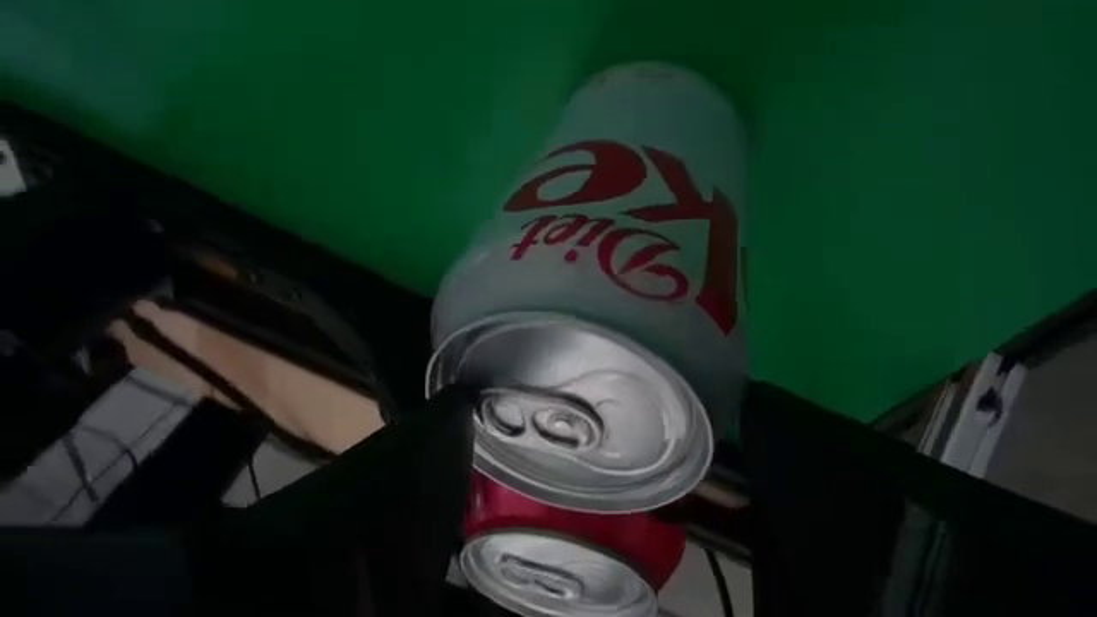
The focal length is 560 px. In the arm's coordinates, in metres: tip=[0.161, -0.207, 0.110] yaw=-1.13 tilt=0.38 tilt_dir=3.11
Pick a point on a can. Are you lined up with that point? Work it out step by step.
Can: at (588, 316)
Going straight down, the gripper lands at: (603, 410)
Gap right in the picture ≈ -0.004 m
Gap up in the picture ≈ 0.024 m
Picture right, in the arm's axes = (cos(yaw), sin(yaw)) = (cos(-1.13), sin(-1.13)) = (0.427, -0.904)
Picture up, in the arm's axes = (-sin(yaw), cos(yaw)) = (0.904, 0.427)
Move = gap right * picture right + gap up * picture up = -0.004 * (0.427, -0.904) + 0.024 * (0.904, 0.427) = (0.020, 0.014) m
Target = tip + move = (0.161, -0.207) + (0.020, 0.014) = (0.181, -0.193) m
Length of the move = sqrt(0.020^2 + 0.014^2) = 0.024 m
Lined up (within 0.02 m)? 0.024 >= 0.02, so no
